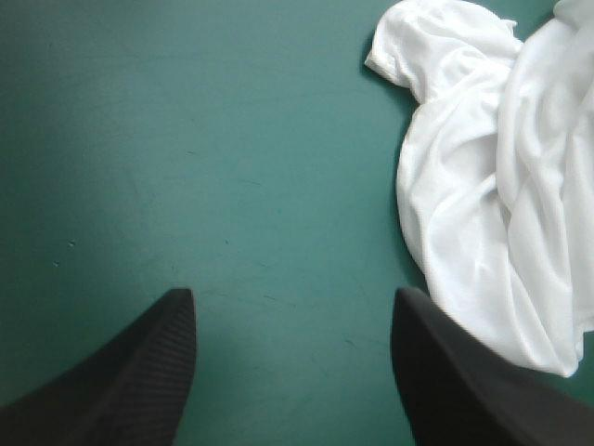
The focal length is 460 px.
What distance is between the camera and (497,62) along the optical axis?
14.66 inches

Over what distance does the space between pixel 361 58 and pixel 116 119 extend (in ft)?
0.612

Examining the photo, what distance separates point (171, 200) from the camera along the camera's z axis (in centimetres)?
28.7

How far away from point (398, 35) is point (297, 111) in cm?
10.4

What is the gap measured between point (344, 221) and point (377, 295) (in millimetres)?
54

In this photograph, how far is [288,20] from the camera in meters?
0.348

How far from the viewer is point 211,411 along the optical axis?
26.3 cm

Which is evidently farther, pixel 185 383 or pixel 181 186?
pixel 181 186

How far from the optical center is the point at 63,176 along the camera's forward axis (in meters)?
0.276

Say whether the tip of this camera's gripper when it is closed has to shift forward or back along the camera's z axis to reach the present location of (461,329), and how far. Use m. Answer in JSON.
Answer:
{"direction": "back", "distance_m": 0.025}

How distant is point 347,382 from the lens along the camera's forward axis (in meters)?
0.288

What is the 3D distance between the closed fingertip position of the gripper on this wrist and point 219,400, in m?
0.173

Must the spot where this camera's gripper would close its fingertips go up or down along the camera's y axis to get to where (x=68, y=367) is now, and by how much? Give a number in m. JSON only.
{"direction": "down", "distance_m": 0.059}

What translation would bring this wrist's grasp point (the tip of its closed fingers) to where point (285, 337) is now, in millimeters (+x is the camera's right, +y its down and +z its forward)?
(-6, 54, 164)

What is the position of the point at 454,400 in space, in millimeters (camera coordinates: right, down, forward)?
(28, 35, 81)

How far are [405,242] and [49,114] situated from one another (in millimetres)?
246

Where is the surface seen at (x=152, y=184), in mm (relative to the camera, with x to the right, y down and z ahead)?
(-88, -10, 287)

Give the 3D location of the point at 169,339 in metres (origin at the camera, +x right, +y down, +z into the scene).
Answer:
(-0.026, 0.029, 0.096)

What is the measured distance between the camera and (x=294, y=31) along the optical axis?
34.7 cm

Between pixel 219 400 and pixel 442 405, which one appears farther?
pixel 219 400

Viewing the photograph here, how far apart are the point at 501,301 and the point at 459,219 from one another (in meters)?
0.062

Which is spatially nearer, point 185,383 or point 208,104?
point 185,383

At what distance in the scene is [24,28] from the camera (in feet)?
0.962

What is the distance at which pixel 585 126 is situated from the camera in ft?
1.049

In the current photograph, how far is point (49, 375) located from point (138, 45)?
0.687 feet
